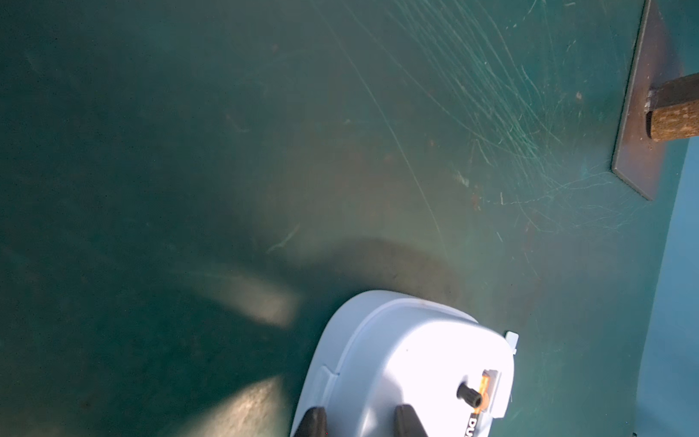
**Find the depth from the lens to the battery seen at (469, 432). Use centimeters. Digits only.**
11.3

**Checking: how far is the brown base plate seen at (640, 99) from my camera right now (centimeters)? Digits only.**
26.0

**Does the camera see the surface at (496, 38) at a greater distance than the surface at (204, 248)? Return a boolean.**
True

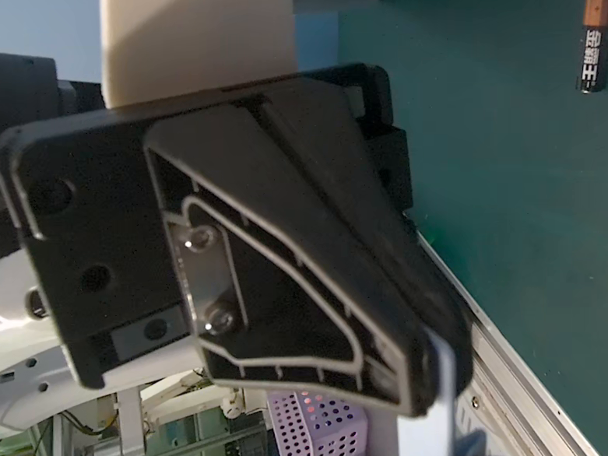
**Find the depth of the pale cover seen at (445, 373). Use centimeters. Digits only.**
8.6

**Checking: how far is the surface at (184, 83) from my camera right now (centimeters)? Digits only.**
13.4

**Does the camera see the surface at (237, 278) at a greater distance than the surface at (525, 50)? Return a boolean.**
False

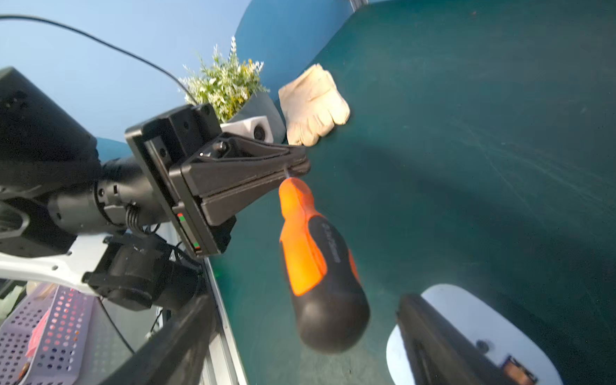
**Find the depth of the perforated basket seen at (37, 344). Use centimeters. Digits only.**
45.7

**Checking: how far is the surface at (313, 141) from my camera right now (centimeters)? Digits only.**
44.3

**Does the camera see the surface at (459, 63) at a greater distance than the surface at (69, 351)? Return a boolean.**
False

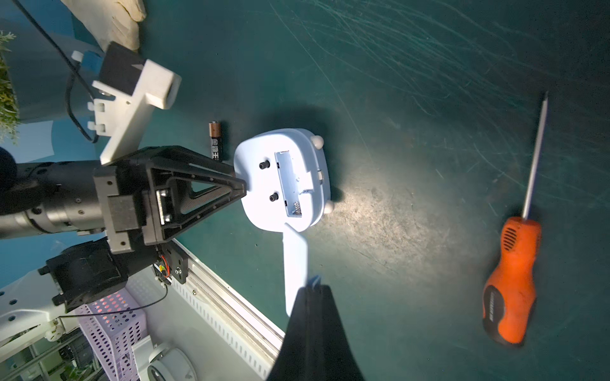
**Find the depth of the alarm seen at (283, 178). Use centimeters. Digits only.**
19.3

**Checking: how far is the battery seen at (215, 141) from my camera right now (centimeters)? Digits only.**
26.5

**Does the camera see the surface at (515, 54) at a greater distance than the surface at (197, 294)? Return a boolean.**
False

